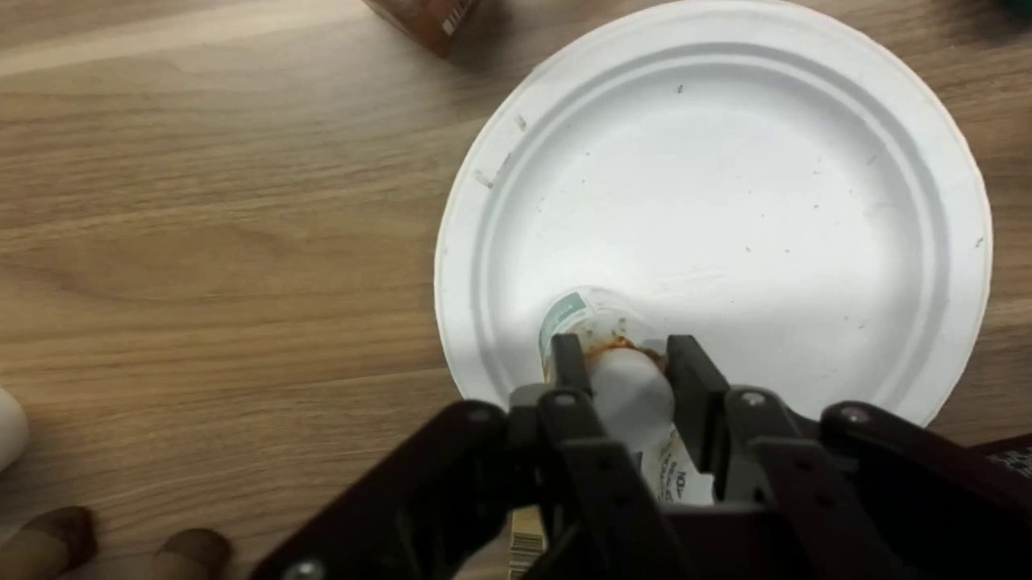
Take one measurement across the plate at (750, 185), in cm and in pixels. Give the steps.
Real span ≈ 20.8 cm
Opposite edges: (449, 194), (992, 218)
Span in pixels = √((992 − 449)² + (218 − 194)²) = 544 px
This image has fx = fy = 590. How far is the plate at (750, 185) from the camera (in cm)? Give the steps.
Distance = focal length × real span / span in pixels = 590 × 20.8 / 544 = 22.6 cm
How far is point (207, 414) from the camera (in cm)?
28.1
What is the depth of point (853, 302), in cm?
25.4
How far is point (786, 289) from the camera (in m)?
0.255
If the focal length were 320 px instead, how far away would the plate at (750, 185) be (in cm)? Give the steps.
Distance = focal length × real span / span in pixels = 320 × 20.8 / 544 = 12.2 cm
